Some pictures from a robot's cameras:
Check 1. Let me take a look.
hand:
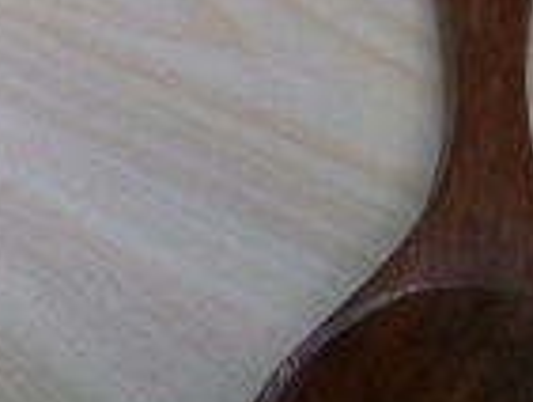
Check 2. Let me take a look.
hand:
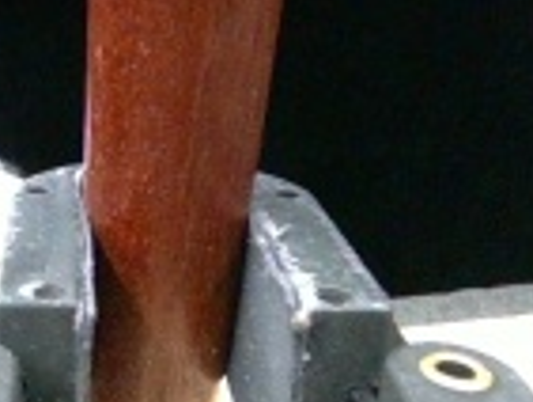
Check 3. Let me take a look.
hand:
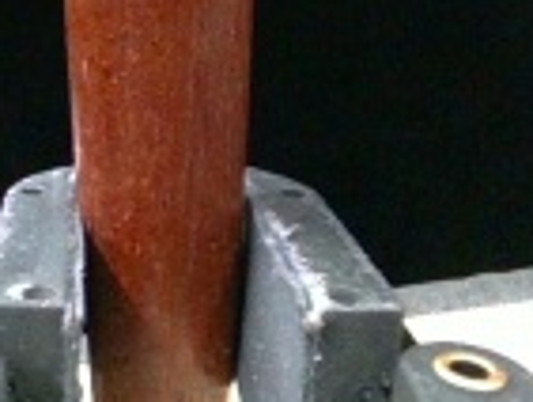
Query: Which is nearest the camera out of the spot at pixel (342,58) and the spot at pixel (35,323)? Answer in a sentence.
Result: Of the spot at pixel (342,58) and the spot at pixel (35,323), the shallower in depth is the spot at pixel (35,323).
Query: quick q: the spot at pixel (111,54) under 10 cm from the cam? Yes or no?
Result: Yes.
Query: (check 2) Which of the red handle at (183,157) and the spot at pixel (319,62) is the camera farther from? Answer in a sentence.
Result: Of the red handle at (183,157) and the spot at pixel (319,62), the more distant from the viewpoint is the spot at pixel (319,62).
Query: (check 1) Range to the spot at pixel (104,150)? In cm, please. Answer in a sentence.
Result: From the lens, the spot at pixel (104,150) is about 14.7 cm away.
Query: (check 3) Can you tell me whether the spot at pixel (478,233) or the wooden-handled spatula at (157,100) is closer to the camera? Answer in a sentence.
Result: The nearer to the camera, of the spot at pixel (478,233) and the wooden-handled spatula at (157,100), is the wooden-handled spatula at (157,100).
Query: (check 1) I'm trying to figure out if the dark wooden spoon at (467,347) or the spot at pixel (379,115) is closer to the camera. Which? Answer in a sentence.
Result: Of the dark wooden spoon at (467,347) and the spot at pixel (379,115), the lower depth value goes to the dark wooden spoon at (467,347).
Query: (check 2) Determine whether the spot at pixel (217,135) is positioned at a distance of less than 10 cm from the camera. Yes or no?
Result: Yes.
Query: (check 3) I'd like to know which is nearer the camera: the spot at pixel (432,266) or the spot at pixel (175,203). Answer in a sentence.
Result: Looking at the spot at pixel (432,266) and the spot at pixel (175,203), what sits nearer the lens is the spot at pixel (175,203).
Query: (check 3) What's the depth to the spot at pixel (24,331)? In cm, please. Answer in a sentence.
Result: In camera coordinates, the spot at pixel (24,331) has a depth of 7.0 cm.
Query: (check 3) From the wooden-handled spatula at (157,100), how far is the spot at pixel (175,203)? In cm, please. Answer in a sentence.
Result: The distance from the wooden-handled spatula at (157,100) to the spot at pixel (175,203) is 1.1 cm.
